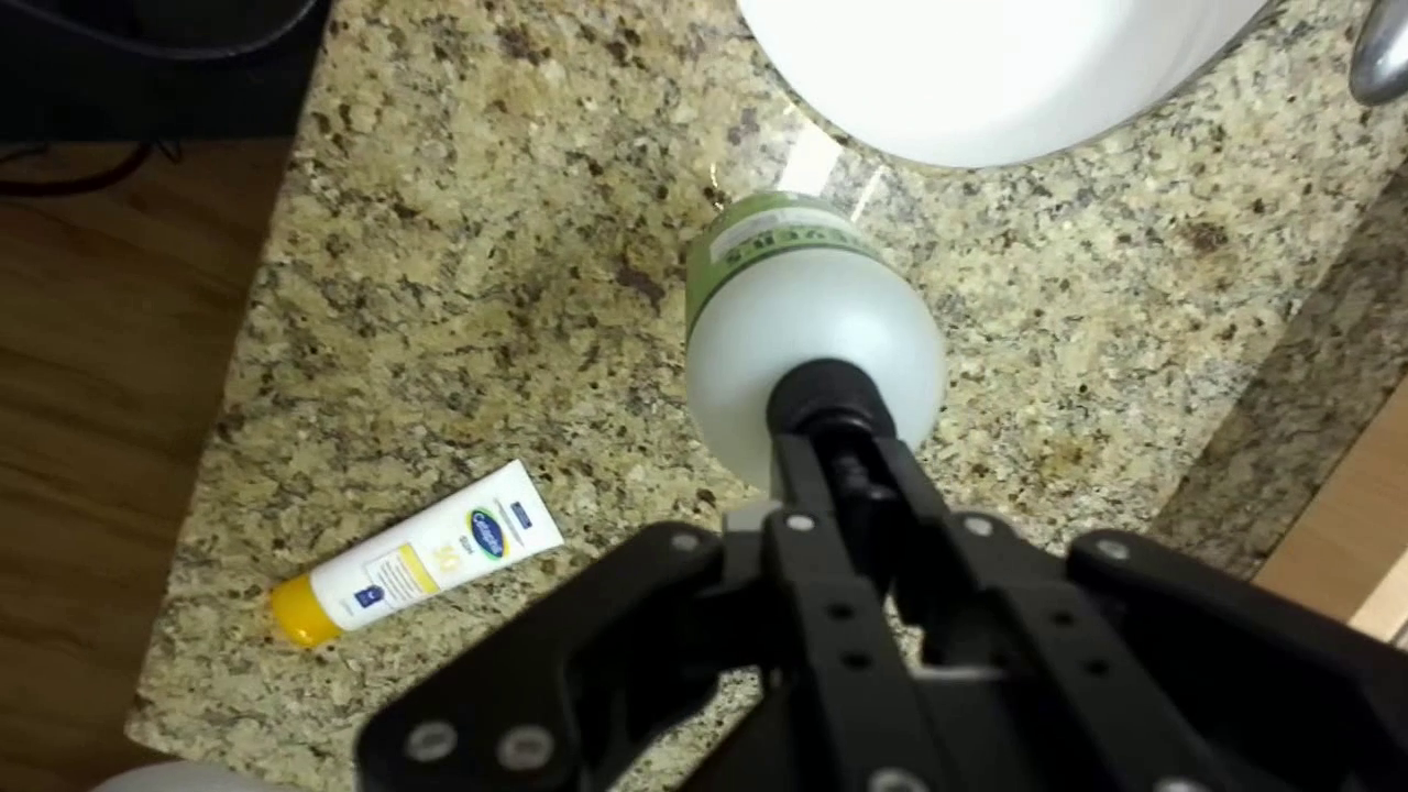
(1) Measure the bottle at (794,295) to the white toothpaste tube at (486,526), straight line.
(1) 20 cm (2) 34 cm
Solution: 2
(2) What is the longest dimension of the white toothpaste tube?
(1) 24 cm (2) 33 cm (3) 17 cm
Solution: 3
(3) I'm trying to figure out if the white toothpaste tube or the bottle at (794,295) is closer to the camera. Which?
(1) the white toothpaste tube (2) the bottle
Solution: 2
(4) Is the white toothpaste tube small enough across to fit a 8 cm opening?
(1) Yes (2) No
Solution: 1
